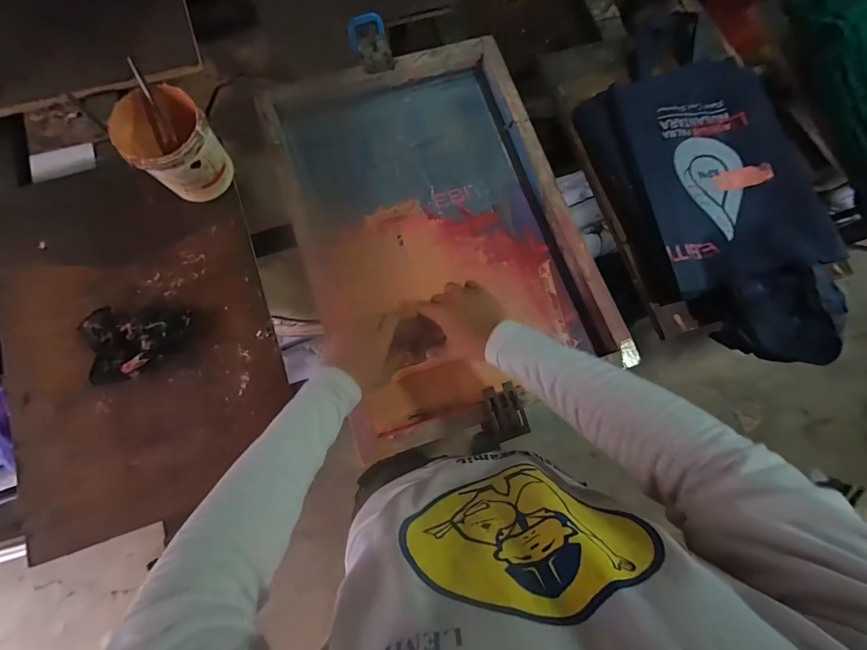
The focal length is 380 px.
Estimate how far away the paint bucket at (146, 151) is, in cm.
60.6
